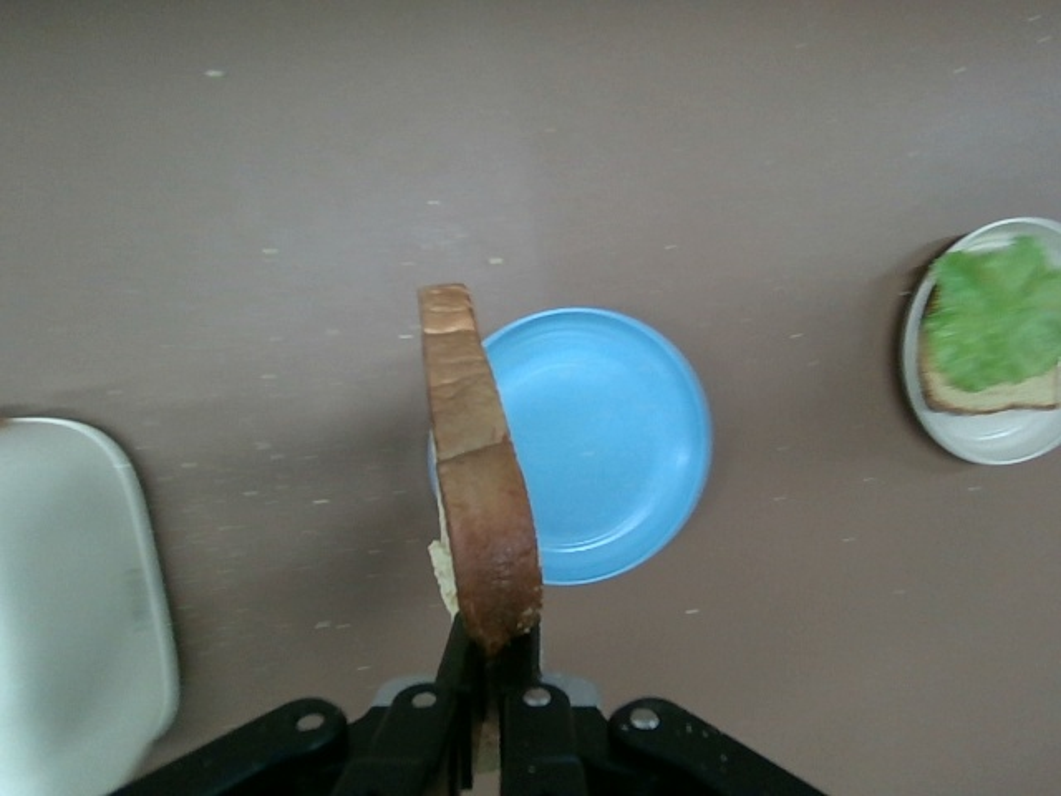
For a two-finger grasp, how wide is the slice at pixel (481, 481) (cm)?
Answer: 1.8 centimetres
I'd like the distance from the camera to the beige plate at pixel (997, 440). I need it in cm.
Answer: 53.7 centimetres
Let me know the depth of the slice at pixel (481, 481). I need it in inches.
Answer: 5.3 inches
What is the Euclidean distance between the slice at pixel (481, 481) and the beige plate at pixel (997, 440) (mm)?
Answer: 567 millimetres
